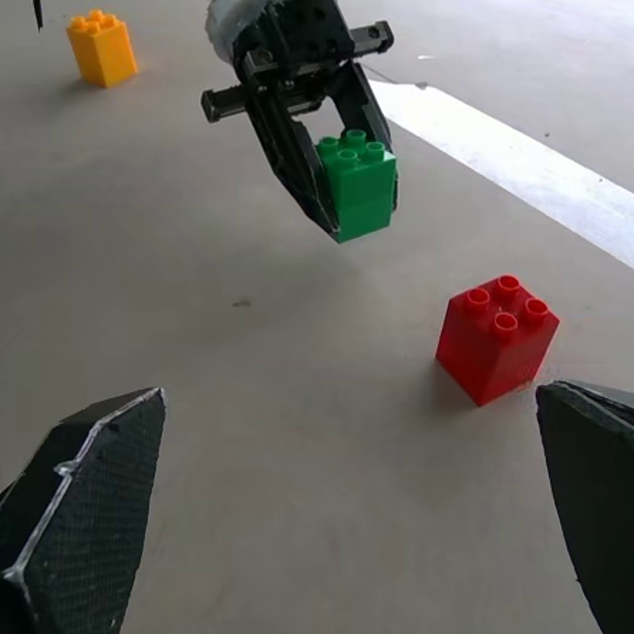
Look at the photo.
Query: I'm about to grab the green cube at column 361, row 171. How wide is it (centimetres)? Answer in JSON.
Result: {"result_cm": 3.1}
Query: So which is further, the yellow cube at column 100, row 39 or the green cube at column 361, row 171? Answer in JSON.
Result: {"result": "yellow cube"}
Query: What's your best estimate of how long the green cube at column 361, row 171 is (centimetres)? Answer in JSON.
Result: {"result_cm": 4.8}
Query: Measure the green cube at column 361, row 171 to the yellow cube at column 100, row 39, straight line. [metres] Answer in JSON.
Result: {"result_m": 0.273}
